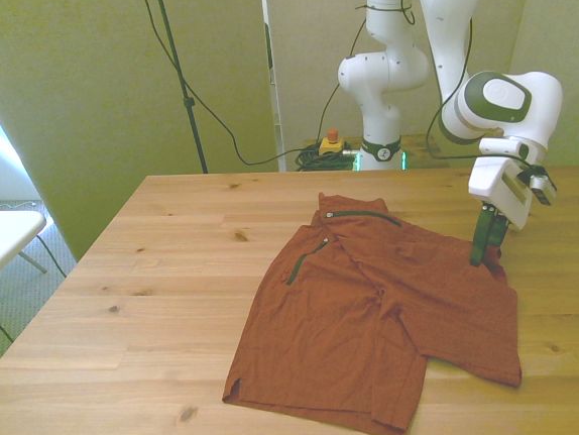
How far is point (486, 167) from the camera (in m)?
0.616
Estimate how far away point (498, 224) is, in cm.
69.3
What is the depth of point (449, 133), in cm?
77.4
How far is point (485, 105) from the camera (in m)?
0.648
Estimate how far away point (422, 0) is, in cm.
73.2
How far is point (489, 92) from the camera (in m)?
0.648
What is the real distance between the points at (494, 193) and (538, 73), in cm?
23.7
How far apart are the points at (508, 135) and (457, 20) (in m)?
0.240
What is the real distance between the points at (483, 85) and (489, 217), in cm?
21.8
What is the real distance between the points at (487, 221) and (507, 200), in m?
0.052
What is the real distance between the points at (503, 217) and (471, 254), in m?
0.100
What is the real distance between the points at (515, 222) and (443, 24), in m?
0.387
